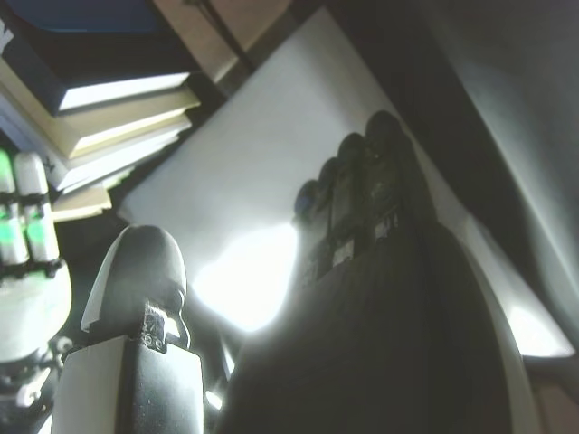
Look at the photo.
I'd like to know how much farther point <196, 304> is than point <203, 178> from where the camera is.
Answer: 7.5 in
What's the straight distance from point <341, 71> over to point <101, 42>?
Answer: 10.3 in
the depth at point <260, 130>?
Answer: 17.1 in
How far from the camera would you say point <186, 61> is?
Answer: 12.1 in
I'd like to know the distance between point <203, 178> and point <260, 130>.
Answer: 5.7 in
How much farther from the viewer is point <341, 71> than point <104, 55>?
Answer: 6.0 in
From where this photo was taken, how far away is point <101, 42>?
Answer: 9.1 in
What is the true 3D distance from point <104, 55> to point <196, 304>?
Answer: 22.7 in
